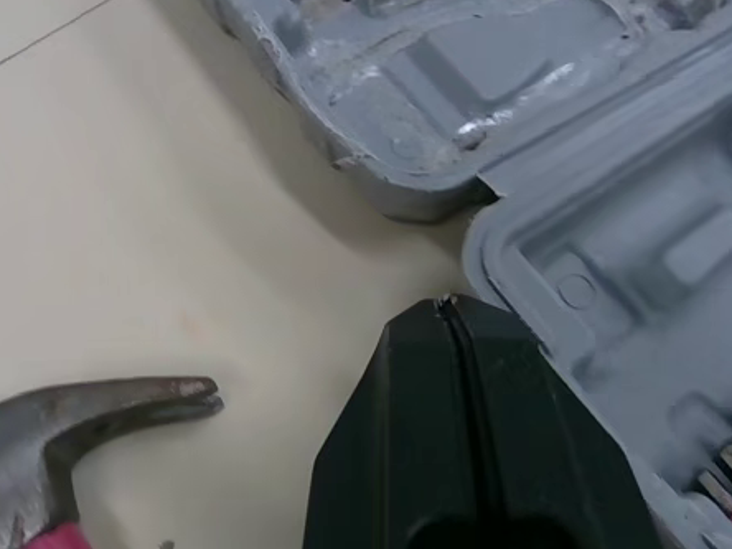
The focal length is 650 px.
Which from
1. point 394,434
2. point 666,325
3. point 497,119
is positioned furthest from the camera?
point 497,119

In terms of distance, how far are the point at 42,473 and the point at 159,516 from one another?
24 millimetres

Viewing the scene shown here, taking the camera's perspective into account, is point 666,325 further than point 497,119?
No

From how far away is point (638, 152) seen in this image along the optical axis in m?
0.141

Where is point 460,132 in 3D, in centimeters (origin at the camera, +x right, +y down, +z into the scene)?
(2.4, -3.6, 16.2)

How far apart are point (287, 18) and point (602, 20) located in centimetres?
8.9

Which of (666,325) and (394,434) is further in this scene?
(666,325)

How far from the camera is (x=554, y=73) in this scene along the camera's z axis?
170 millimetres

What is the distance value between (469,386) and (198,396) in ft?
0.277

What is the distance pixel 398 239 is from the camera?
0.160m

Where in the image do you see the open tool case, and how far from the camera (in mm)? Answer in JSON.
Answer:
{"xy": [647, 178], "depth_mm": 149}

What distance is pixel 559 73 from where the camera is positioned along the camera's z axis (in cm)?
17.0

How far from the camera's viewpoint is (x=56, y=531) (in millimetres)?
119

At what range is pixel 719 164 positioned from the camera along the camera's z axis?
15.6cm

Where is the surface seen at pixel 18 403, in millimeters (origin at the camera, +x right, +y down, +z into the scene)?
(-69, 25, 130)

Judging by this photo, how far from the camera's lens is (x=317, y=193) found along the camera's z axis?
16.7 centimetres

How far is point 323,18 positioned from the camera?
0.589 ft

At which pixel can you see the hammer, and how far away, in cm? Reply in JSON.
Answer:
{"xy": [27, 452], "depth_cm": 12.7}

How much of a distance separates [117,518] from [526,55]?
0.148 meters
